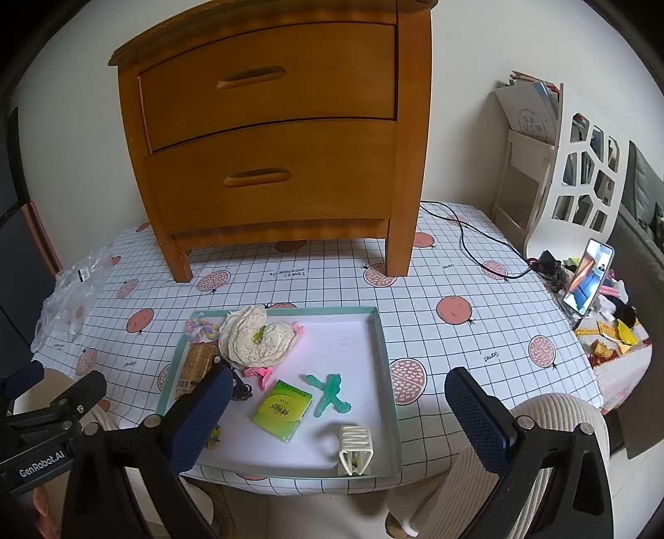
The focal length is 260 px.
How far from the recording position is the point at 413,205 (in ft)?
1.01

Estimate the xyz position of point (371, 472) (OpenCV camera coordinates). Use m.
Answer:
(0.036, 0.175, 0.187)

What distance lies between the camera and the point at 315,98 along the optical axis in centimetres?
22.3

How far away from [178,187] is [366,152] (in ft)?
0.81

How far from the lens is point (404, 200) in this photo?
0.30 m

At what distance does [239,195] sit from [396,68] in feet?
0.80

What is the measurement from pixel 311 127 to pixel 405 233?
18.6 cm

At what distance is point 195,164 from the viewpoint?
262 millimetres

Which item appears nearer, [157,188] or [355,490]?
[355,490]

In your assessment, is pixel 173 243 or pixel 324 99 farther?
pixel 173 243

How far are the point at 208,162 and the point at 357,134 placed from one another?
18.2cm

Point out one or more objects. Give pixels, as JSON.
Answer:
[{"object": "green card box", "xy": [282, 411]}, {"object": "pink clip", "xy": [259, 373]}, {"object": "phone", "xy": [587, 276]}]

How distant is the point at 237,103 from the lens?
0.22 metres

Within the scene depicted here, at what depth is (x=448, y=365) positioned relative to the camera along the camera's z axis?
272mm

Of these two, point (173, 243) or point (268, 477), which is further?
point (173, 243)

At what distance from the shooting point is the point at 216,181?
0.28 metres

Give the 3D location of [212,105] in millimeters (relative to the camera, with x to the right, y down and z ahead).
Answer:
(-139, -205, 218)

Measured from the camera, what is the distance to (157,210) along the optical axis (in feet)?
0.97
